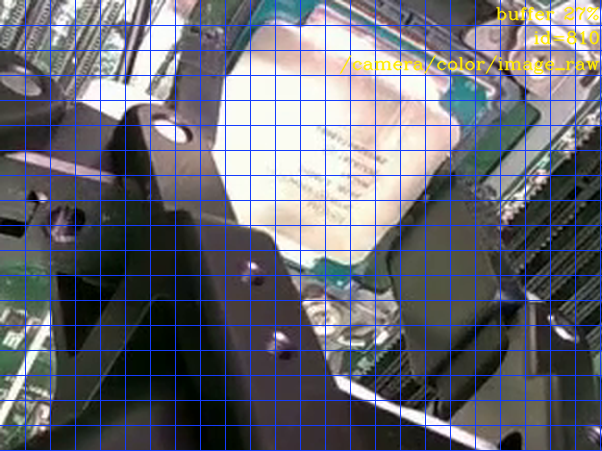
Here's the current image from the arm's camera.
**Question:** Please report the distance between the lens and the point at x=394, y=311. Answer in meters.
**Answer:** 0.182

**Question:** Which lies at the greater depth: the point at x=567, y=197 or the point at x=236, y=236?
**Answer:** point at x=567, y=197

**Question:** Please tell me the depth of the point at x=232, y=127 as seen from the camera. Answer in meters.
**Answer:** 0.151

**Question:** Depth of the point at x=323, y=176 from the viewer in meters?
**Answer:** 0.157

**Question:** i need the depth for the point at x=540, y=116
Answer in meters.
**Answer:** 0.155

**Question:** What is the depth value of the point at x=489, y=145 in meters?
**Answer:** 0.160

